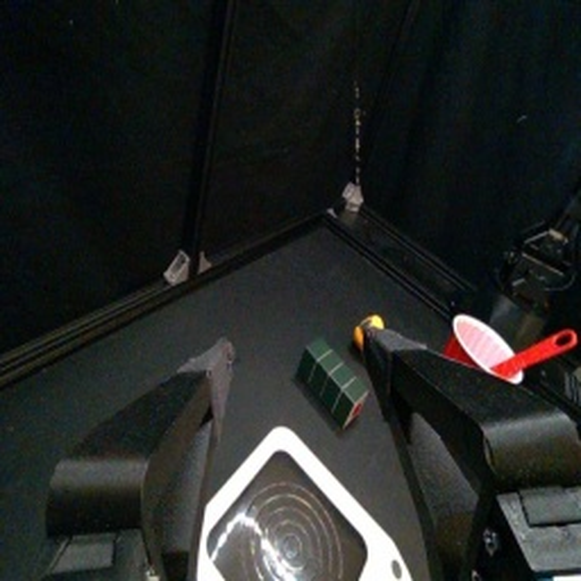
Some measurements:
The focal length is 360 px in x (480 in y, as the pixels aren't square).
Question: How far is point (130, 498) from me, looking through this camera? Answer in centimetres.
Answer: 5.9 centimetres

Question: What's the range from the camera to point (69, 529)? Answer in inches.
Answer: 2.3 inches

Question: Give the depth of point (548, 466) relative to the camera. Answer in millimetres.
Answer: 61 millimetres

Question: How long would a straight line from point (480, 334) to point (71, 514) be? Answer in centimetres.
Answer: 64.8 centimetres

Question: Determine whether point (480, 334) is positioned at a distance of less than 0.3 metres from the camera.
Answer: no

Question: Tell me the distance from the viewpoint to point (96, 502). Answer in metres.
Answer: 0.059 metres

